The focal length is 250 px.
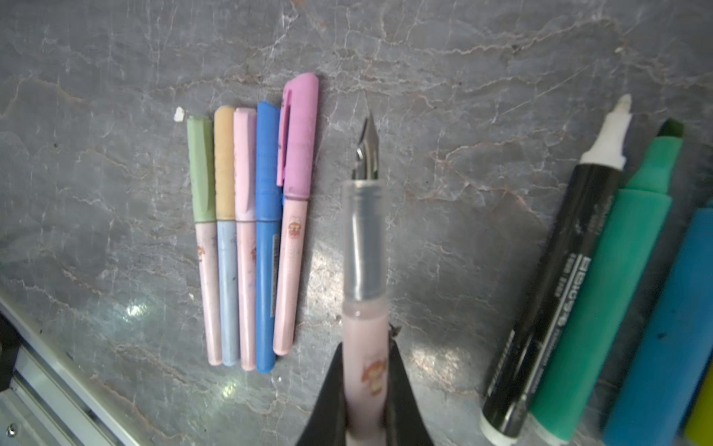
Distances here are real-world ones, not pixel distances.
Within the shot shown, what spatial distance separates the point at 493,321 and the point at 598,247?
0.049 meters

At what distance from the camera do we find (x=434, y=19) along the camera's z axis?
0.117 meters

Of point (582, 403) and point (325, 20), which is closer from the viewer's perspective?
point (582, 403)

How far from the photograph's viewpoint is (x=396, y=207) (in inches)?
4.94

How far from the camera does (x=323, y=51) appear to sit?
133 millimetres

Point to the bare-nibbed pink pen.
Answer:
(364, 247)

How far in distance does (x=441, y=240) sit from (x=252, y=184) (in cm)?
10.1

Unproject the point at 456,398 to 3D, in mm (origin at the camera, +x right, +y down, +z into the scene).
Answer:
(43, 82, 120)

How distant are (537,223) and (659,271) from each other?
0.046m

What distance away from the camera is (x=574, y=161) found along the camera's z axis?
4.12 inches

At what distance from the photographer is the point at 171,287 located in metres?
0.167

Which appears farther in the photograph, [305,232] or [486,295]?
[305,232]

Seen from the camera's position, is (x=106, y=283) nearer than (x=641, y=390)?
No

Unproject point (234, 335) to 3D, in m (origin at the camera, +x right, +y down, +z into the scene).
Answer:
(-0.076, 0.066, 0.147)

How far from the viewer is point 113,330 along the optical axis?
0.601ft

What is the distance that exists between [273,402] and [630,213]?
191 millimetres

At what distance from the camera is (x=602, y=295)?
92 millimetres

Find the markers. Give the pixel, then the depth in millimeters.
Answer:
(578, 270), 94 millimeters

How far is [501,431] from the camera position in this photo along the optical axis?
0.103m
